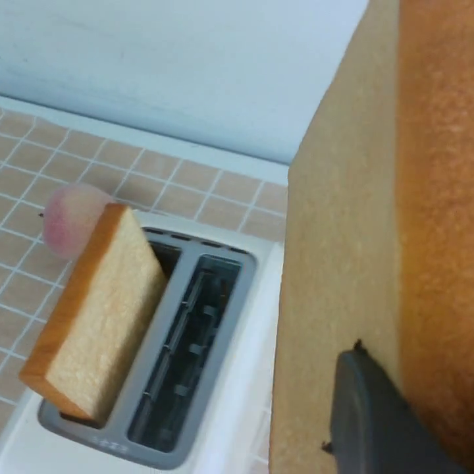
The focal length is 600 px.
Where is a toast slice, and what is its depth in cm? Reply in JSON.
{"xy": [76, 367], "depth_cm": 31.0}
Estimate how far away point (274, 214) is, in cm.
59.9
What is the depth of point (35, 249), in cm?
62.1
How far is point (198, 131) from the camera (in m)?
0.667
